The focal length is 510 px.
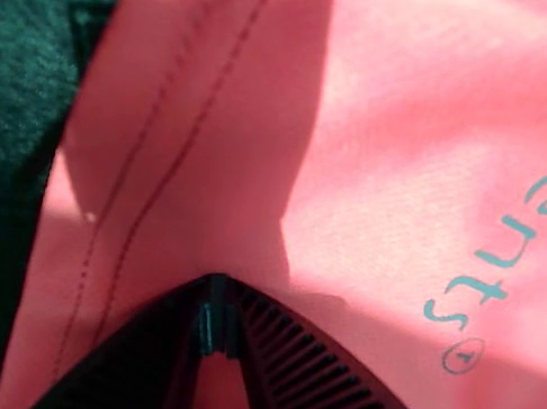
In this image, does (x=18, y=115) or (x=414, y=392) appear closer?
(x=18, y=115)

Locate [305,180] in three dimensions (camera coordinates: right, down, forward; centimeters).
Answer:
(0.7, -0.5, 11.4)

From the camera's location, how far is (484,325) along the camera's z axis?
14.2cm

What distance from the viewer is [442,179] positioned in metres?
0.118

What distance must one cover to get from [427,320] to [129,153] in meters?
0.089

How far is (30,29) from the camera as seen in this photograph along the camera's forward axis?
9.5cm

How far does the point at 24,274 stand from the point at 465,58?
10.6 centimetres

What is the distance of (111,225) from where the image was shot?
0.373ft

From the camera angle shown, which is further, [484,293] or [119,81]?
[484,293]

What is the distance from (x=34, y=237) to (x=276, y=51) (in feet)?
0.217

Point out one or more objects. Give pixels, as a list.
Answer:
- red shirt [424, 156]

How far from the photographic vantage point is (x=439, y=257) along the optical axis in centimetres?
12.9

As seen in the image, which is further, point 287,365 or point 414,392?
point 414,392

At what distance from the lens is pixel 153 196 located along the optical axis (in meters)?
0.112

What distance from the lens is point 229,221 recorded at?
0.385 ft

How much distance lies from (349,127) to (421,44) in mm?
21

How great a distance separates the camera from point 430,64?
10.1 cm

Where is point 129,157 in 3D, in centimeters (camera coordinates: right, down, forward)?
(-3.0, -1.0, 10.7)
